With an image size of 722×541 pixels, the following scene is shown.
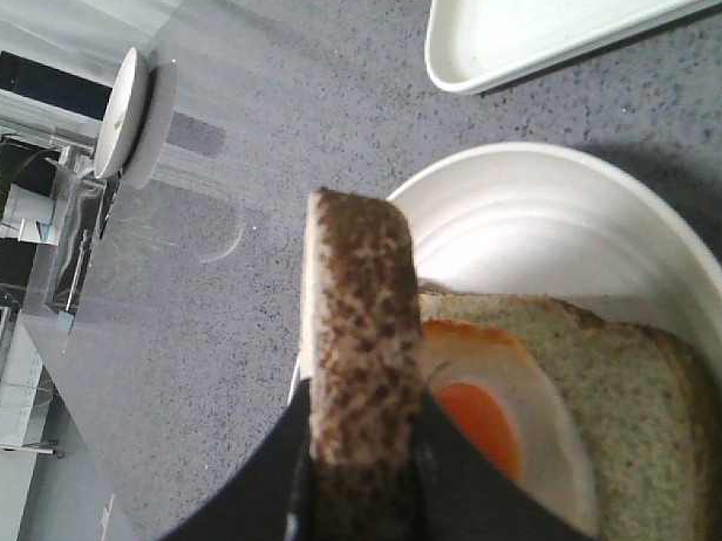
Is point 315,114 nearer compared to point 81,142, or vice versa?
point 315,114

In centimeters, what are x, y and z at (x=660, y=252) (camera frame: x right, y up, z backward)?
(7.4, 0.5, -14.4)

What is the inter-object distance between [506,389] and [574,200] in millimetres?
59

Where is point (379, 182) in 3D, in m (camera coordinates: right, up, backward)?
(0.009, 0.045, -0.293)

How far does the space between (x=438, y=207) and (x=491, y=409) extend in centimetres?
8.8

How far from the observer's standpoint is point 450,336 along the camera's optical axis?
18.7 cm

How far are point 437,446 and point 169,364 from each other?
0.459 meters

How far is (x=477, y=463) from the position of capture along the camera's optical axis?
0.080 m

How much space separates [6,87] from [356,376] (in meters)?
1.220

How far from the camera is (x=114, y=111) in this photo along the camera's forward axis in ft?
3.304

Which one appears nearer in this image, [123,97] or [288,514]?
[288,514]

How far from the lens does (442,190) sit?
0.715 feet

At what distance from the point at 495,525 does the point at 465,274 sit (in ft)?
0.509

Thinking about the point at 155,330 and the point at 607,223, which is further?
the point at 155,330

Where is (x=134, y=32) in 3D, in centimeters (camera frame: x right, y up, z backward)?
(-38.6, 40.6, -97.9)

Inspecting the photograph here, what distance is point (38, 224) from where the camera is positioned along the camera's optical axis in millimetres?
1711

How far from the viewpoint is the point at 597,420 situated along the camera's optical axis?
0.145 m

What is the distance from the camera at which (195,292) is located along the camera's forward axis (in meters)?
0.491

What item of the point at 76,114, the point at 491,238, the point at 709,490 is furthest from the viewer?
the point at 76,114

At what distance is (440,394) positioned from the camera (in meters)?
0.180

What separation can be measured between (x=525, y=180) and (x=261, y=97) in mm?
329

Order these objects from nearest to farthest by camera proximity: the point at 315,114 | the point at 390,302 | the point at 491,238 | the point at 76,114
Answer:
1. the point at 390,302
2. the point at 491,238
3. the point at 315,114
4. the point at 76,114

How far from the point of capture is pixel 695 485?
0.413ft
